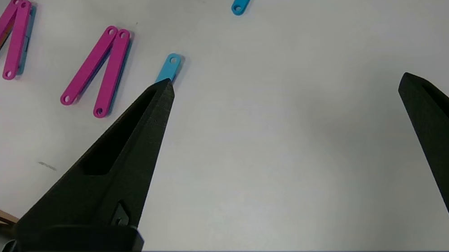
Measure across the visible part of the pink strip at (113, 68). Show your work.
Physical size ≈ 13.0 cm
Edge pixels: (99, 118), (125, 29)
Apparent size = sqrt((125 - 99)^2 + (118 - 29)^2) = 93 px
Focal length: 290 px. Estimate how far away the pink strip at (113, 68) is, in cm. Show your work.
Distance from the camera = focal length * physical size / apparent size = 290 * 13.0 / 93 = 40.5 cm
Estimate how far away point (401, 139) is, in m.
0.340
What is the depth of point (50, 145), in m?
0.404
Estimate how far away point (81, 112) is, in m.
0.409
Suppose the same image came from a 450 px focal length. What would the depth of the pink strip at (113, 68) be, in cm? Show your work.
Distance from the camera = focal length * physical size / apparent size = 450 * 13.0 / 93 = 62.9 cm
